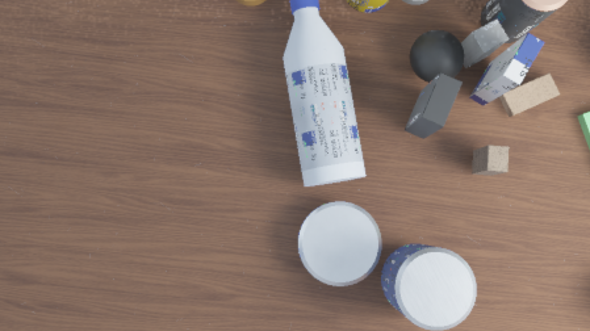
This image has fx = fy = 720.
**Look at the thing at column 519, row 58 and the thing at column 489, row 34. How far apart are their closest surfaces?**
0.7 centimetres

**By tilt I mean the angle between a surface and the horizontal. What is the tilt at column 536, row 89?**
0°

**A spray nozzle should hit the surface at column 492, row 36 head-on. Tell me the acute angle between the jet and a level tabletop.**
90°

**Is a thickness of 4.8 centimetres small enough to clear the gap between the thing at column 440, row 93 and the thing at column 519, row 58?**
no

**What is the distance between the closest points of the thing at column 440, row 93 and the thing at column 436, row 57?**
0.6 centimetres

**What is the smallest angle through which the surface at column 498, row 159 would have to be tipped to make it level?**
0°

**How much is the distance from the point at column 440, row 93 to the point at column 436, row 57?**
6.7 centimetres

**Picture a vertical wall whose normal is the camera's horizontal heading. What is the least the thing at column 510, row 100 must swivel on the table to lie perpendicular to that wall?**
62°

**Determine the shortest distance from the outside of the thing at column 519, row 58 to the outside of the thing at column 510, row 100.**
0.9 centimetres

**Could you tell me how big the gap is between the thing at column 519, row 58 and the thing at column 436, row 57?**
2.6 centimetres

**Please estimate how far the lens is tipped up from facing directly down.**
4°

